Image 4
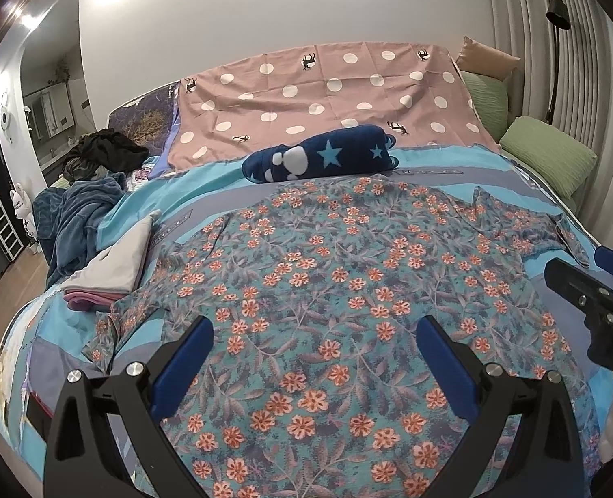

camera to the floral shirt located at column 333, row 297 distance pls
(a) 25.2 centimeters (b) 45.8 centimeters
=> (a)
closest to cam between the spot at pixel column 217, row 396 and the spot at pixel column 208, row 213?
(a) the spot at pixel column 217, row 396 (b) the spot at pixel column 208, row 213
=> (a)
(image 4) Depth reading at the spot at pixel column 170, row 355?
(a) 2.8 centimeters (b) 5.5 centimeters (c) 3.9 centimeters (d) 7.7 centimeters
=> (d)
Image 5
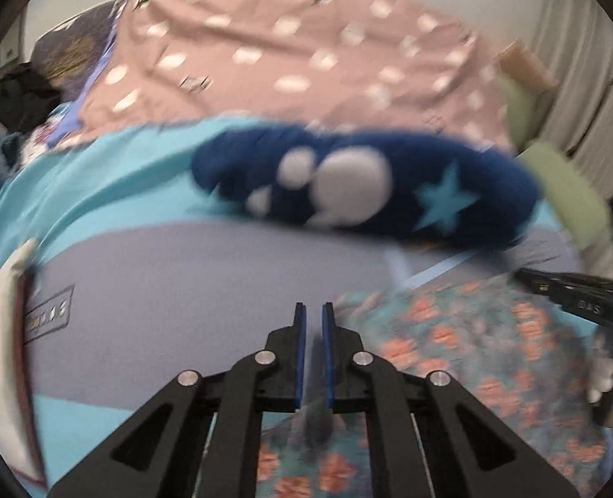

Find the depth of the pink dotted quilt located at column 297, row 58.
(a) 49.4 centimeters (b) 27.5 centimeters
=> (a)
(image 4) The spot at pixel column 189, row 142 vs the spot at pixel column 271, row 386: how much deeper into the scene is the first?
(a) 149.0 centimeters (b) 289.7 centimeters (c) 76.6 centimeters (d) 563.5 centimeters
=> (c)
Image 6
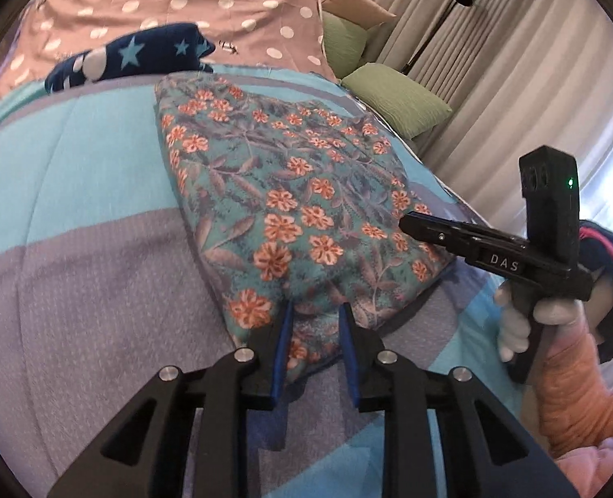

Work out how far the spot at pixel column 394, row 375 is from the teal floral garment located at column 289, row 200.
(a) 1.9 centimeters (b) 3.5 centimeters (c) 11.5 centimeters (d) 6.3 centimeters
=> (c)
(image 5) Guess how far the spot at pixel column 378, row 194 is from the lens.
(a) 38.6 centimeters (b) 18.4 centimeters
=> (b)
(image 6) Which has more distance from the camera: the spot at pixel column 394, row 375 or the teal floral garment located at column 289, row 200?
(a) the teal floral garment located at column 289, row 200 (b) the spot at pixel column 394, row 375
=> (a)
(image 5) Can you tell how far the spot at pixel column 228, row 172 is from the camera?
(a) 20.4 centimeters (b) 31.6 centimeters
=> (a)
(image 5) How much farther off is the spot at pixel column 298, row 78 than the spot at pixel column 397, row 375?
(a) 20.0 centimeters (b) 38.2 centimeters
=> (b)
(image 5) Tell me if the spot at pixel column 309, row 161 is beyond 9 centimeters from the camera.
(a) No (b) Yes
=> (b)
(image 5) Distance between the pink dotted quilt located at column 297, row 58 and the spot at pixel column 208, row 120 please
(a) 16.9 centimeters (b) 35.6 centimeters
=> (b)
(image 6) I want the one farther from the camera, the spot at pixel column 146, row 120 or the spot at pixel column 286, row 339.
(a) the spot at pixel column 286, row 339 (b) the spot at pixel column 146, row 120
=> (b)
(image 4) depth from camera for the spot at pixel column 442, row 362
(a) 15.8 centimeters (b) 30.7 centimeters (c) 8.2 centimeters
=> (c)
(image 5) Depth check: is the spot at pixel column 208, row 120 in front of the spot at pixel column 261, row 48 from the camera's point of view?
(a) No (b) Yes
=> (b)
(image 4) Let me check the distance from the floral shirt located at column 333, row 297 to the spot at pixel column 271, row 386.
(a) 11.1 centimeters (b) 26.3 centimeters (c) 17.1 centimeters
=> (a)
